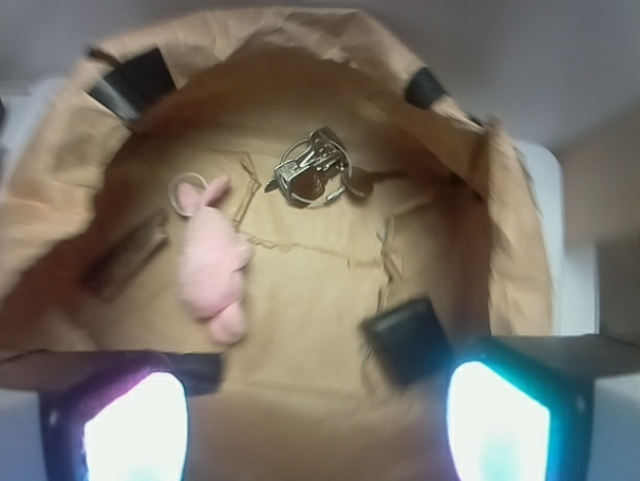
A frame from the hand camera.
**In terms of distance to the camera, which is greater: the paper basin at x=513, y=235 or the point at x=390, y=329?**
The point at x=390, y=329

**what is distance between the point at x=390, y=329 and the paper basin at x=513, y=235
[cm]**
9.2 cm

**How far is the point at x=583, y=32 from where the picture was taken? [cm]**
17.7 cm

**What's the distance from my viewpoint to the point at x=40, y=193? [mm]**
132 mm

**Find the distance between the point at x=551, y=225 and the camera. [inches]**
10.4 in

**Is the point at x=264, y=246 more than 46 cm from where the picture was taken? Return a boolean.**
False

